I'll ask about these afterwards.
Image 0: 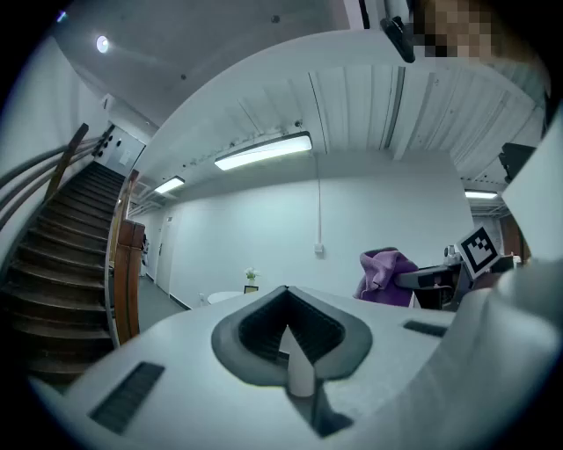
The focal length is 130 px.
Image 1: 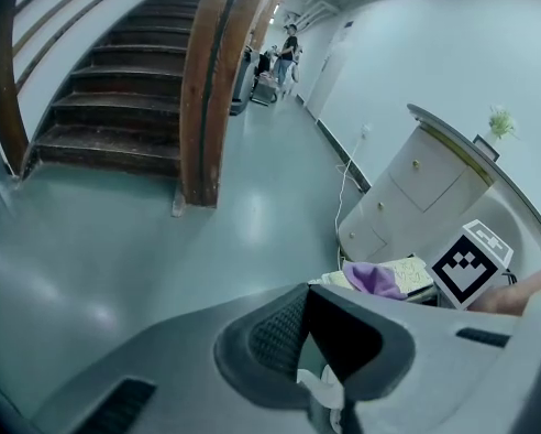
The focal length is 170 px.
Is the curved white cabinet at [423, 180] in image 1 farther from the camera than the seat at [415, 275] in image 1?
Yes.

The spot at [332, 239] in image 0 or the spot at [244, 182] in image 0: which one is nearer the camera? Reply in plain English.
When the spot at [332, 239] in image 0 and the spot at [244, 182] in image 0 are compared by distance to the camera, the closer is the spot at [332, 239] in image 0.

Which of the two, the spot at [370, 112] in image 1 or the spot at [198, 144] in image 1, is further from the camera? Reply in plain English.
When the spot at [370, 112] in image 1 and the spot at [198, 144] in image 1 are compared by camera distance, the farther is the spot at [370, 112] in image 1.

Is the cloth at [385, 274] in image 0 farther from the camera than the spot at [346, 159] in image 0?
No.

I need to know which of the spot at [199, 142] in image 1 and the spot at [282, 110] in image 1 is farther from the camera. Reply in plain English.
When the spot at [199, 142] in image 1 and the spot at [282, 110] in image 1 are compared by camera distance, the farther is the spot at [282, 110] in image 1.

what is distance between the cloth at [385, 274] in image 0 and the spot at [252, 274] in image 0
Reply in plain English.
The vector from the cloth at [385, 274] in image 0 to the spot at [252, 274] in image 0 has a length of 4.6 feet.

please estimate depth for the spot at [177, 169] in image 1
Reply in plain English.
Relative to the camera, the spot at [177, 169] in image 1 sits at a depth of 2.7 feet.

